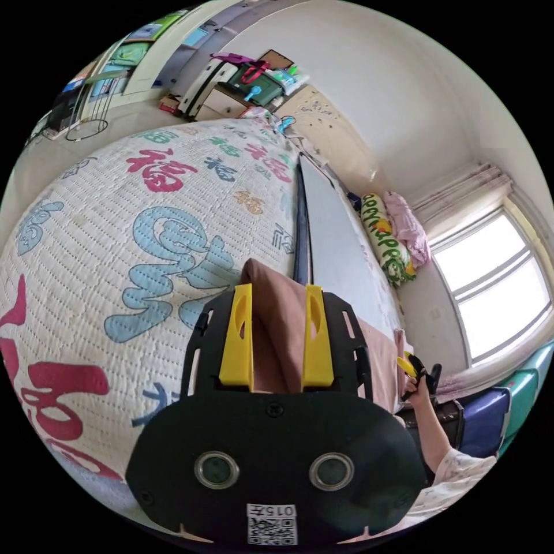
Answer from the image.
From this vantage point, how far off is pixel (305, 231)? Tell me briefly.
Looks like 44.6 centimeters.
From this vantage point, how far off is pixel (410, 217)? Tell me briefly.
Looks like 128.8 centimeters.
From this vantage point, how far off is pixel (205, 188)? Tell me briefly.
Looks like 26.1 centimeters.
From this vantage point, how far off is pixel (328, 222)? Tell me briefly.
Looks like 61.6 centimeters.
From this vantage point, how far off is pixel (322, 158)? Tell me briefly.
Looks like 146.6 centimeters.
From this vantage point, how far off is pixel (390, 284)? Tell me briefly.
Looks like 158.1 centimeters.
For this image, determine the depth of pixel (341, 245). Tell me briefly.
Looks like 61.3 centimeters.
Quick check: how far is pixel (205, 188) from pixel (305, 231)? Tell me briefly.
approx 28.7 centimeters
